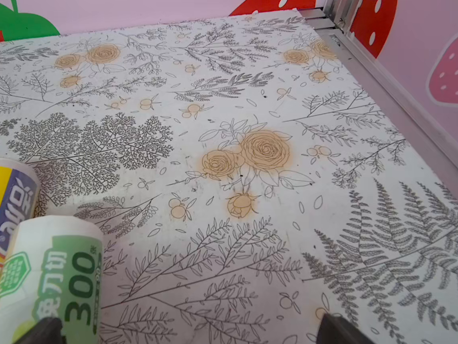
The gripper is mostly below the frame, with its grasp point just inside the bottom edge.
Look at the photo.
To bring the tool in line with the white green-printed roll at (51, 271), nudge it left.
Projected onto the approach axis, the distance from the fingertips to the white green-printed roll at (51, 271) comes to 1.3 inches.
